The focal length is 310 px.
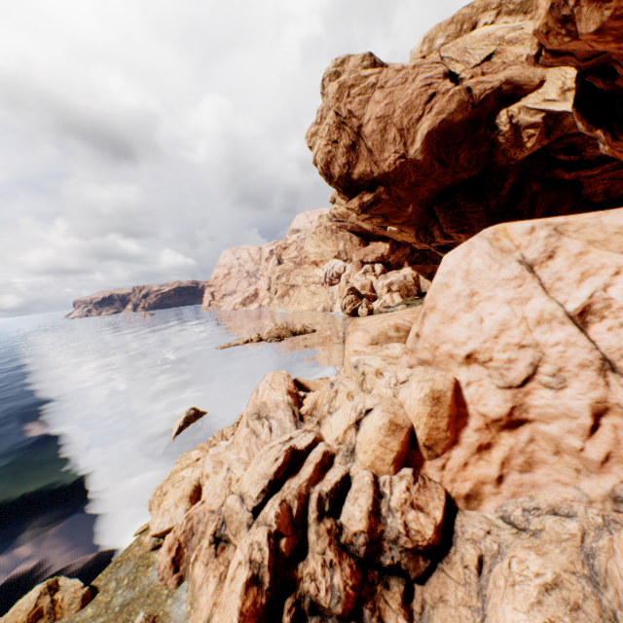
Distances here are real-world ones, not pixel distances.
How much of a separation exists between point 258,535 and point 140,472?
14.1 meters

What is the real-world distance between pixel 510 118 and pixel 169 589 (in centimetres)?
4041

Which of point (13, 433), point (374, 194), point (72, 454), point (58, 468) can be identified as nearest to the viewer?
point (58, 468)

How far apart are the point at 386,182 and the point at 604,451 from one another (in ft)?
112

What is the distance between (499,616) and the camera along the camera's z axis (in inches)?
213

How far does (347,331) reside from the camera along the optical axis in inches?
568

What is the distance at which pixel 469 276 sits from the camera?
9016 mm

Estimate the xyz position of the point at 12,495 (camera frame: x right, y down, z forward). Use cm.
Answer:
(-1649, 1016, 1716)

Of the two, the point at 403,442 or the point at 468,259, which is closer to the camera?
the point at 403,442

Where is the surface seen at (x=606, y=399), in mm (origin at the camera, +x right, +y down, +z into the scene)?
(7276, 2170, 7672)

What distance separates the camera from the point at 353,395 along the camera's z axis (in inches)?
426

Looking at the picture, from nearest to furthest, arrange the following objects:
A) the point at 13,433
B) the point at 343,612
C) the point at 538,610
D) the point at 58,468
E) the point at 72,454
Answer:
1. the point at 538,610
2. the point at 343,612
3. the point at 58,468
4. the point at 72,454
5. the point at 13,433

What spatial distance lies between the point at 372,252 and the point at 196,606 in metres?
74.2

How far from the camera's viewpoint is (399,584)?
786 cm

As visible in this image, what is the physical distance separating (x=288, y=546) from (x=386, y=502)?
106 inches

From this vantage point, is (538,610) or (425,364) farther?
(425,364)

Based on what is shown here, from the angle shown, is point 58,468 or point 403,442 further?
point 58,468

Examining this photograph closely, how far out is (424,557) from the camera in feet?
25.8

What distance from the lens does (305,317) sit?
2990 inches

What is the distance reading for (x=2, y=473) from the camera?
1962cm

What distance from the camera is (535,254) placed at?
8516 millimetres

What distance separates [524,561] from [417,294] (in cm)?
6577

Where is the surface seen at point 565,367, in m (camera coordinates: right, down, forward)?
(6.52, 1.44, 8.01)
